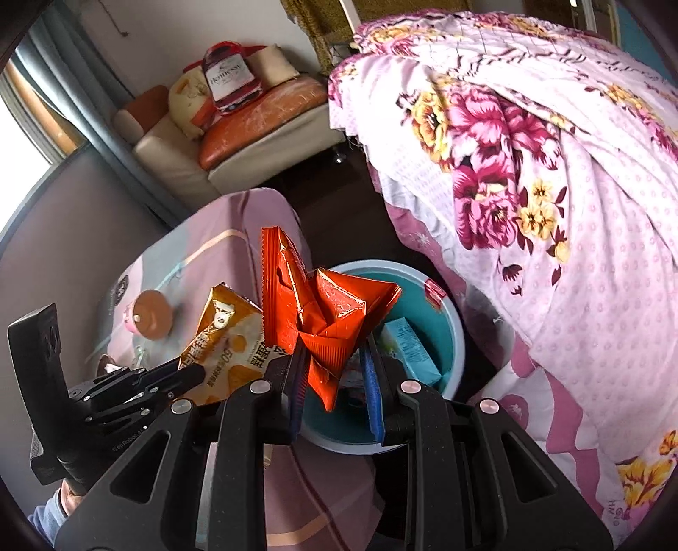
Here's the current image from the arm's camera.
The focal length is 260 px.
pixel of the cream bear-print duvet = not in the image
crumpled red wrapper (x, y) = (x=326, y=310)
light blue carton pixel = (x=409, y=352)
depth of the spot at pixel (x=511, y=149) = 18.3 centimeters
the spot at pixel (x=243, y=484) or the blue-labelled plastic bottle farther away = no blue-labelled plastic bottle in this image
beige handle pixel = not in view
